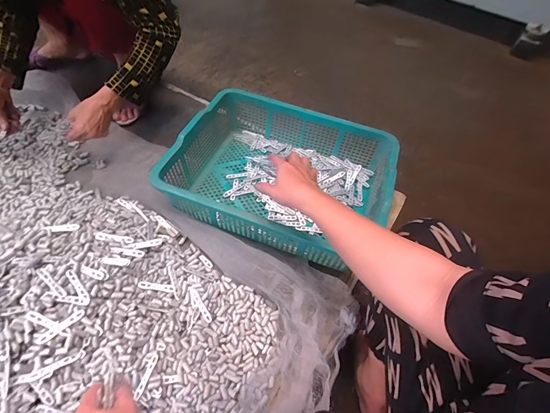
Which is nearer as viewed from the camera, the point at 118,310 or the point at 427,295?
the point at 427,295

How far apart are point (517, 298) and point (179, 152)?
2.063ft

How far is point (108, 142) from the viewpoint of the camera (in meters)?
0.815

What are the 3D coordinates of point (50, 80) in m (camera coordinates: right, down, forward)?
(-0.648, -0.363, 0.860)

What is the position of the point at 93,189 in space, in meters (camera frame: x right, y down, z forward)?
(-0.444, -0.041, 0.728)

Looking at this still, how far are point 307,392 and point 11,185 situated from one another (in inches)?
31.14

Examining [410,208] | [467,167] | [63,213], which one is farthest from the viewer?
[467,167]

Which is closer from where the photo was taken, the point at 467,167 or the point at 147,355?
the point at 147,355

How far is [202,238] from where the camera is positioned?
62.3cm

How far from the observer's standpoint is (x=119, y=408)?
0.339m

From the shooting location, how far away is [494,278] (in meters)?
0.273

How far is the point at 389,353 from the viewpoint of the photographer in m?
0.424

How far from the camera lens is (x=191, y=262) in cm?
61.9

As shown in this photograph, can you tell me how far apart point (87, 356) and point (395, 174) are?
660 mm

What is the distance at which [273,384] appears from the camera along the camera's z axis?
50.3 cm

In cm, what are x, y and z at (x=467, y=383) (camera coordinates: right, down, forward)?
(23.2, 21.3, 35.8)

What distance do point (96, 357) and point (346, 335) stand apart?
42.0 centimetres

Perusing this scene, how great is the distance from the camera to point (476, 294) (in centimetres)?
27.5

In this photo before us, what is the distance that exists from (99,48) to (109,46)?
4.0 centimetres

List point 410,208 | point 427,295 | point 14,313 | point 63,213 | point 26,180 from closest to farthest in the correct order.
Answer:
point 427,295
point 14,313
point 63,213
point 26,180
point 410,208

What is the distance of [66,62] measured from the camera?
42.79 inches

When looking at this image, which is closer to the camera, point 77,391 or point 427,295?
point 427,295

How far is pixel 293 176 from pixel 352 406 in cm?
50.5
